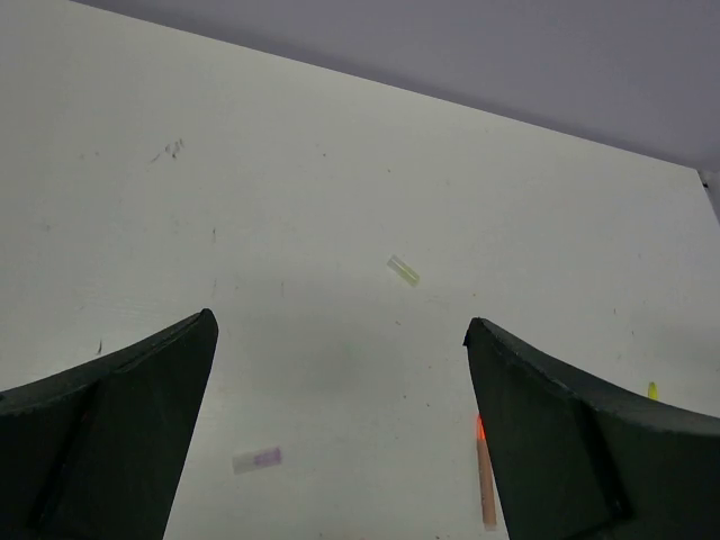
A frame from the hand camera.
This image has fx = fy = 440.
quick q: the cream cap seen at x=403, y=270 under 0.2m from the cam? Write 1 for yes and 0 for no.
0
Could you tell me how far apart pixel x=362, y=496 and the cream cap seen at x=403, y=270 really are? [meters]
0.233
Is the distance from the camera to pixel x=140, y=522 greater than the distance to pixel x=486, y=381? Write 1 for yes and 0 for no.
0
For this image, determine the depth of pixel x=421, y=289. [meters]
0.495
